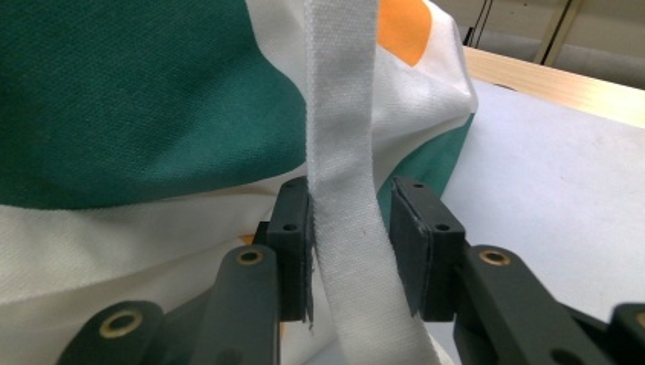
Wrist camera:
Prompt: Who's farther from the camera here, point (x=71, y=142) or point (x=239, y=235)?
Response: point (x=239, y=235)

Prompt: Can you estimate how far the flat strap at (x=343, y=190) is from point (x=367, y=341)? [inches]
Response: 1.7

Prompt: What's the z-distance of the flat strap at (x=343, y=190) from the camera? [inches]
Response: 3.8

